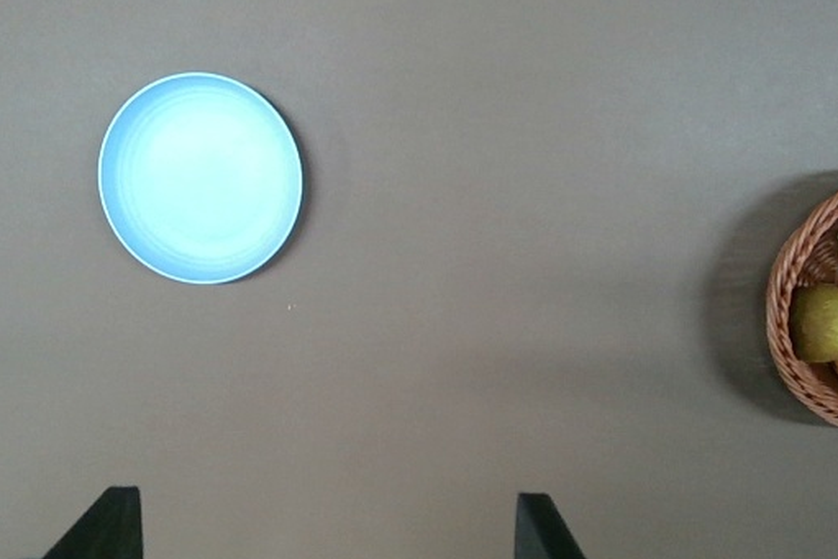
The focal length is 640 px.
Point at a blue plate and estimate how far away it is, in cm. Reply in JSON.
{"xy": [197, 163], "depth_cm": 61.9}
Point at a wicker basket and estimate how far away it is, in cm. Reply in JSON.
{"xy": [810, 261], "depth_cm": 58.8}
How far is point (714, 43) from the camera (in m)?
0.578
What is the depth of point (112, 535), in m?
0.133
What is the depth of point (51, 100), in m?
0.624
